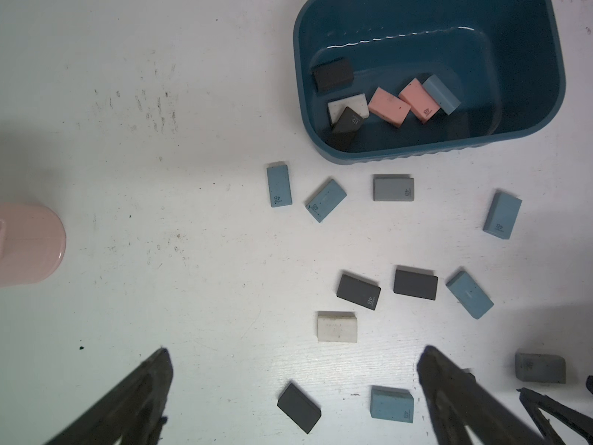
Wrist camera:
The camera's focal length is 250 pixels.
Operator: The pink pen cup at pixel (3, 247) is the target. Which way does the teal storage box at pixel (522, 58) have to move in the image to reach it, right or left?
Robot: left
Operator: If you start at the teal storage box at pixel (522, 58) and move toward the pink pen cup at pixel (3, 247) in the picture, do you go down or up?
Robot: down
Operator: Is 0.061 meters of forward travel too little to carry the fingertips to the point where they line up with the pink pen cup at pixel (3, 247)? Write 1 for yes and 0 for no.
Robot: 1
